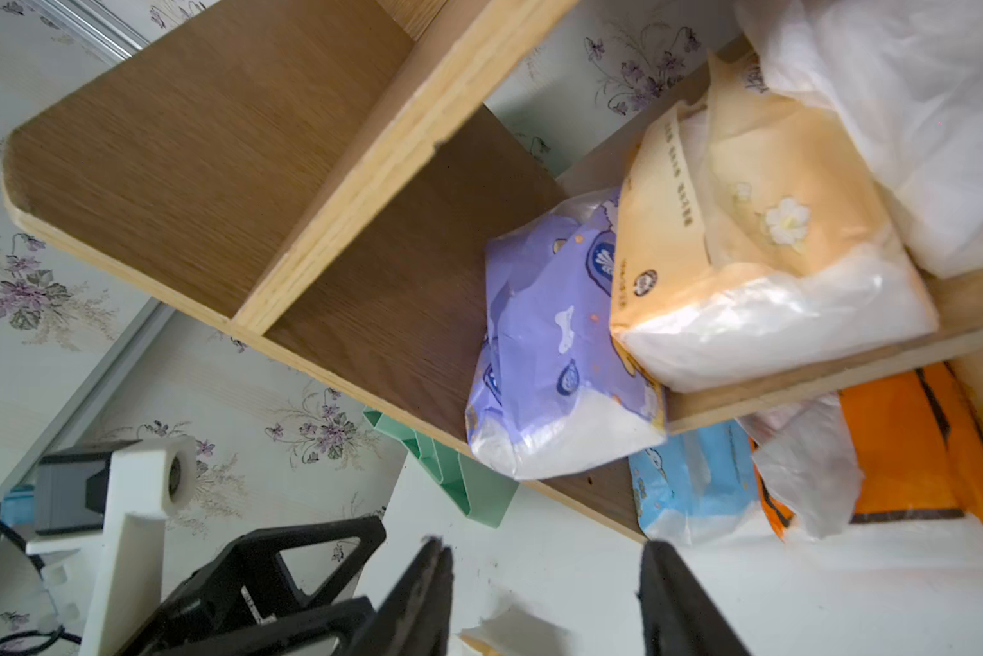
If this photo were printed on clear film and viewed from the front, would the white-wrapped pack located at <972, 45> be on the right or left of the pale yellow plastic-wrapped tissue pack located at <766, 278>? right
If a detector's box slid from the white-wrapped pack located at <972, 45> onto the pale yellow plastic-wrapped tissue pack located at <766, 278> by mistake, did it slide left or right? left
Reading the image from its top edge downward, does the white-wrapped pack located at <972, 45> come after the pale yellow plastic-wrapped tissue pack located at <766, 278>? no
